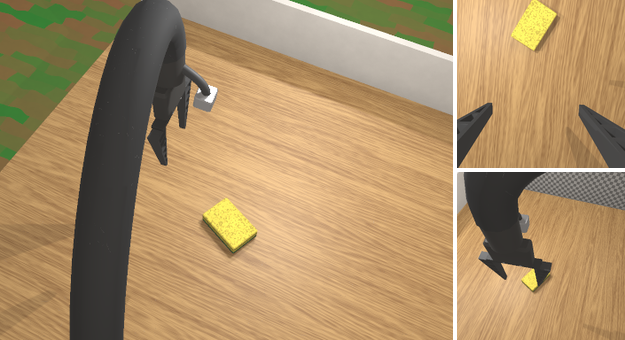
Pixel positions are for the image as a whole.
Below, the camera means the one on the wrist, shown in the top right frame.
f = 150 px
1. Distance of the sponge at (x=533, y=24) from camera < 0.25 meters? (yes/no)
No
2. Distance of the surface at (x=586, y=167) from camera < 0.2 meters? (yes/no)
No
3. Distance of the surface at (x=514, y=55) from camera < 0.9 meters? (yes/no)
Yes
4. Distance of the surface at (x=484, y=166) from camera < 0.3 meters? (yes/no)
No
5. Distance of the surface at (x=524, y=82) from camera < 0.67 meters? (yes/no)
Yes
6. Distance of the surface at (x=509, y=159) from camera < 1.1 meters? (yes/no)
Yes
